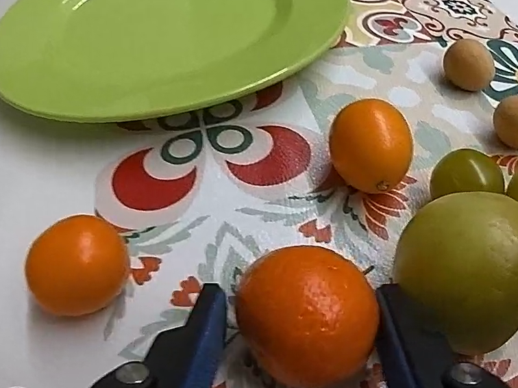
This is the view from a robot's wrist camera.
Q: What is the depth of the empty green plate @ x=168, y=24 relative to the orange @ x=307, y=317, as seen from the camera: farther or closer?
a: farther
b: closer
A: a: farther
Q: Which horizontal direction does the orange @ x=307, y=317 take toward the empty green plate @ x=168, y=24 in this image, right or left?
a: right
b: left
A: b: left
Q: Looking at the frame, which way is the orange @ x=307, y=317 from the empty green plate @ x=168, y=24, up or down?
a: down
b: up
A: a: down
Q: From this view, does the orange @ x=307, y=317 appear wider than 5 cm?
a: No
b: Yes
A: a: No
